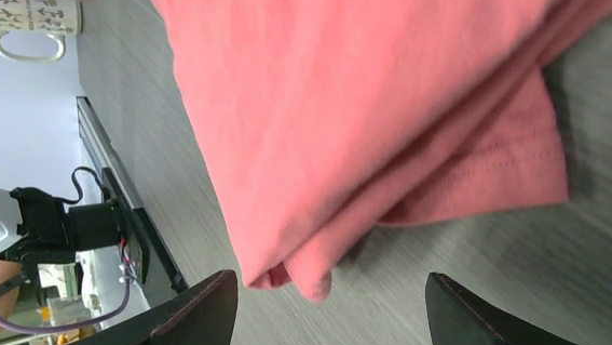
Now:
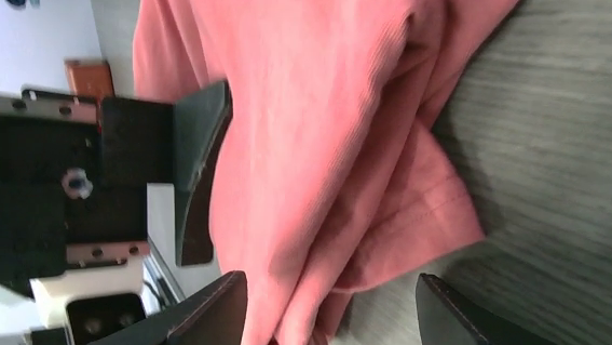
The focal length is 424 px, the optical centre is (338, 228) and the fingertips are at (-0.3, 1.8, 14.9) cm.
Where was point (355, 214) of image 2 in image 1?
[432, 149]
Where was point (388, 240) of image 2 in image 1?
[450, 181]
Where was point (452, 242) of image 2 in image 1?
[528, 198]
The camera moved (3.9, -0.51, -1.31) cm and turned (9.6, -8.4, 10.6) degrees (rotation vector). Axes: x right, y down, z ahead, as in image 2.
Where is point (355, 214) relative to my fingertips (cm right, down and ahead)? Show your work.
In image 1: (432, 149)
Lens distortion: small
Corrected for the turn = (432, 149) rotated by (-9.6, 8.4, -10.6) degrees = (487, 197)
Shift in x = 487 - 355 = 132 px
Pixels from centre = 487 - 338 = 149 px
Depth = (focal length * move right - pixels from centre * move ahead) / shift = (424 * 3.9 - 149 * (-1.31)) / 132 = (1653.6 - (-195.19)) / 132 = 1848.79 / 132 = 14.0 cm
Right of the camera = (x - centre x) * depth / focal length = (355 - 338) * 14.0 / 424 = 0.6 cm
Down from the camera = (y - centre y) * depth / focal length = (214 - 228) * 14.0 / 424 = -0.5 cm
Offset = (right, down, depth) - fingertips = (0.6, -0.5, 14.0) - (-0.3, 1.8, 14.9) = (0.9, -2.3, -0.9) cm
Between the fingers? no
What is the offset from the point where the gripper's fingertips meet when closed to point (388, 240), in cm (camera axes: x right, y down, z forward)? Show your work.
In image 1: (450, 181)
Lens distortion: small
Corrected for the turn = (450, 181) rotated by (-9.6, 8.4, -10.6) degrees = (514, 225)
Shift in x = 514 - 388 = 126 px
Pixels from centre = 514 - 338 = 176 px
Depth = (focal length * move right - pixels from centre * move ahead) / shift = (424 * 3.9 - 176 * (-1.31)) / 126 = (1653.6 - (-230.56)) / 126 = 1884.16 / 126 = 15.0 cm
Right of the camera = (x - centre x) * depth / focal length = (388 - 338) * 15.0 / 424 = 1.8 cm
Down from the camera = (y - centre y) * depth / focal length = (240 - 228) * 15.0 / 424 = 0.4 cm
Offset = (right, down, depth) - fingertips = (1.8, 0.4, 15.0) - (-0.3, 1.8, 14.9) = (2.1, -1.4, 0.1) cm
Between the fingers? maybe
